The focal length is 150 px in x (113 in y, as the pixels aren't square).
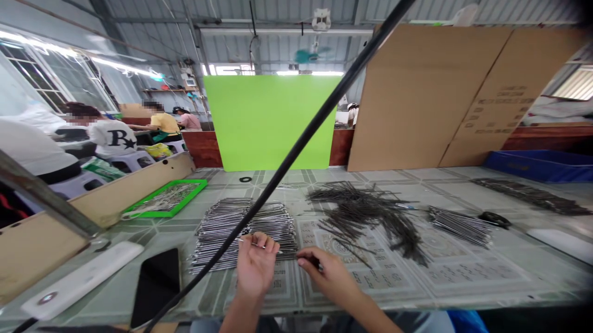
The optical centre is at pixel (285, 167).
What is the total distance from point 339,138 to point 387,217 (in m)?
0.564

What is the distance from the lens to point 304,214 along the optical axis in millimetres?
500

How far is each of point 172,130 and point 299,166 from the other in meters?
3.007

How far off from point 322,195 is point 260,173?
0.392 m

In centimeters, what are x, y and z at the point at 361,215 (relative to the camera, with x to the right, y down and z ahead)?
(24.8, 21.1, 47.6)

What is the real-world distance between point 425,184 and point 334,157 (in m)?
0.472

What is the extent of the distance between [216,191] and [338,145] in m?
0.719

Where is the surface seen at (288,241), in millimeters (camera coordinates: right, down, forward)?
(4, 259, 381)

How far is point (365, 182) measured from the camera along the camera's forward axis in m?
0.730

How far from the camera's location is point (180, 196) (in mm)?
588

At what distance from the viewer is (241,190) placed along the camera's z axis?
653mm

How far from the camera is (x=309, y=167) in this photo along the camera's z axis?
877mm

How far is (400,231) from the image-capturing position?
427 millimetres

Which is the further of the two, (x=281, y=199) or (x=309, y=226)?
(x=281, y=199)

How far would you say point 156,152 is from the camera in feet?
7.593

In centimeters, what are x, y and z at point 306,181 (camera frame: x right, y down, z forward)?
(10.1, 9.8, 72.6)

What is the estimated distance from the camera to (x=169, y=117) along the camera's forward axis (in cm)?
241.7

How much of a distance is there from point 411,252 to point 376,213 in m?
0.151

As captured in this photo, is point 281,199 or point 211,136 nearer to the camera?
point 281,199

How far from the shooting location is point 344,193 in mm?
592
